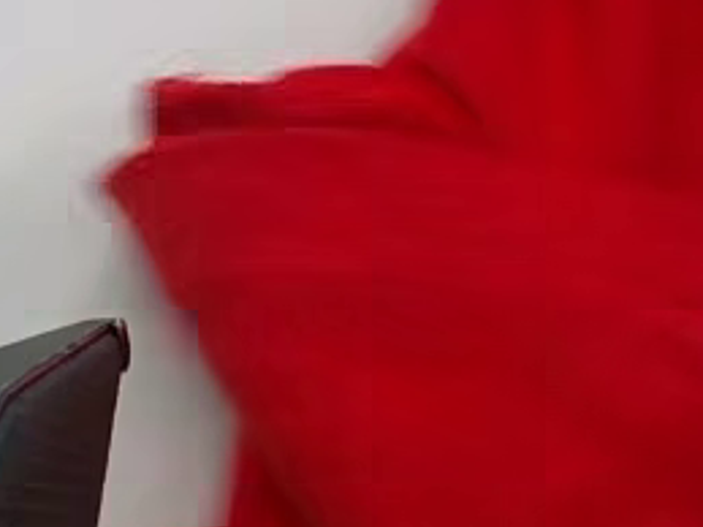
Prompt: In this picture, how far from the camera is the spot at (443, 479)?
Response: Its depth is about 0.108 meters.

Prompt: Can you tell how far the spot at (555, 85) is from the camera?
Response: Estimated at 0.143 meters.

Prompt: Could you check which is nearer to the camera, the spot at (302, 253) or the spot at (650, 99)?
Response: The spot at (302, 253) is closer to the camera.

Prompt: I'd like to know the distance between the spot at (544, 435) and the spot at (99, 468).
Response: Approximately 0.045 meters.

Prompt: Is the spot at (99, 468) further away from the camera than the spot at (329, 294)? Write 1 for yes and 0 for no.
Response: 0

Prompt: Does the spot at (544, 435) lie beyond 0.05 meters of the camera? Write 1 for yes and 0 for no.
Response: 1

